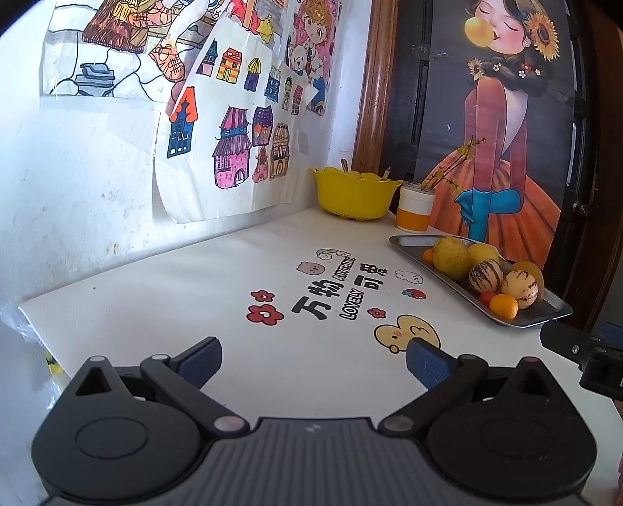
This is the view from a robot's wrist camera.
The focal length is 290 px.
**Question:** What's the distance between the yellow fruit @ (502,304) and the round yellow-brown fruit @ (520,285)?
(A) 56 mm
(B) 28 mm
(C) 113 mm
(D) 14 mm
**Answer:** A

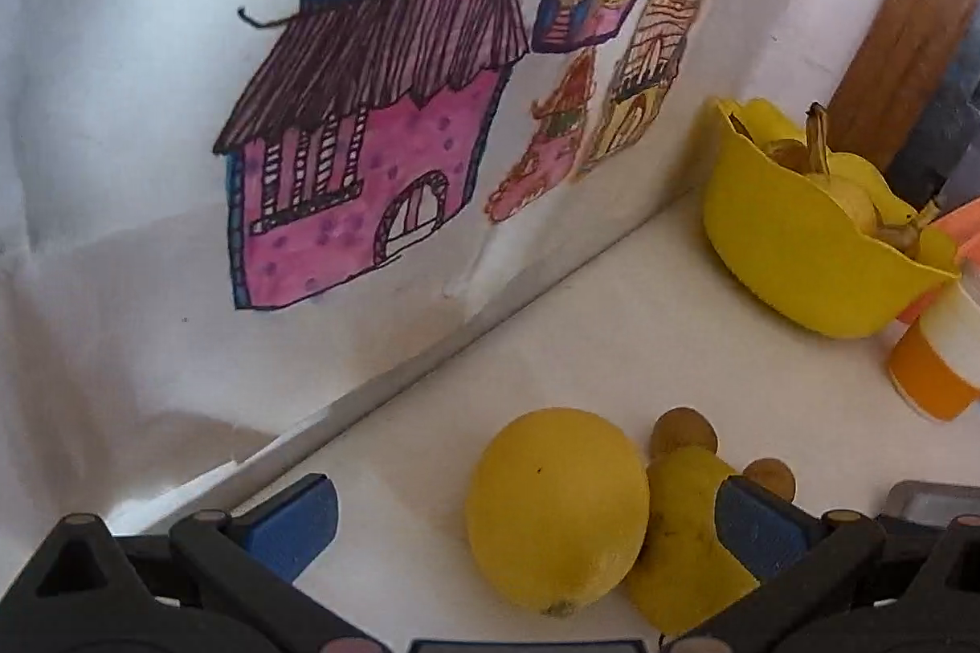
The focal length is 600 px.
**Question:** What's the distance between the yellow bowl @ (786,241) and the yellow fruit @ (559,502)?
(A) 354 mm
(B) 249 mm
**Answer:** B

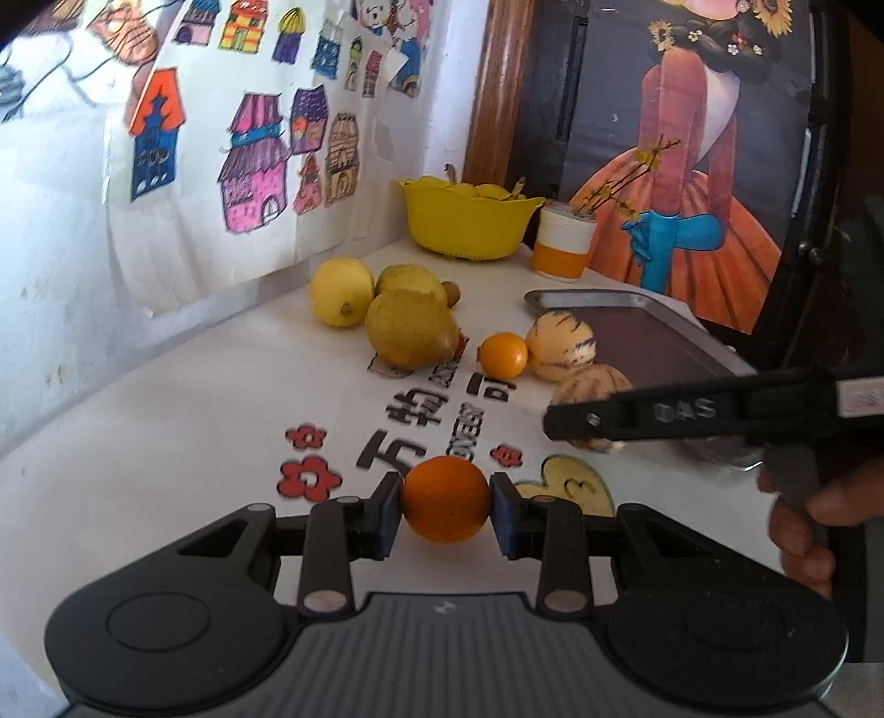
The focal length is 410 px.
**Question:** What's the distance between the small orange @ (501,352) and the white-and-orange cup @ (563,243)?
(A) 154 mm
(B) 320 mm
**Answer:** B

